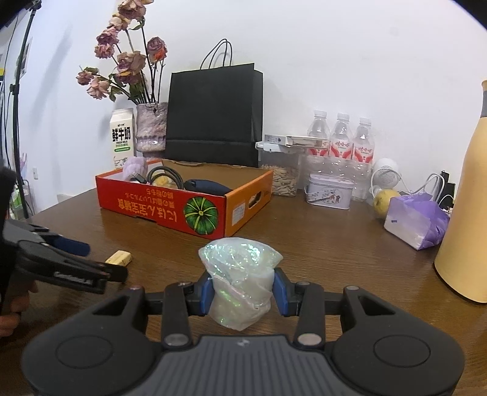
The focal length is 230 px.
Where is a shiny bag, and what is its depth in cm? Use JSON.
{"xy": [240, 277], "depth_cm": 12.2}
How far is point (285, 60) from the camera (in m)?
0.51
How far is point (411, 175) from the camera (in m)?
0.52
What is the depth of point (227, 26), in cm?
50.3
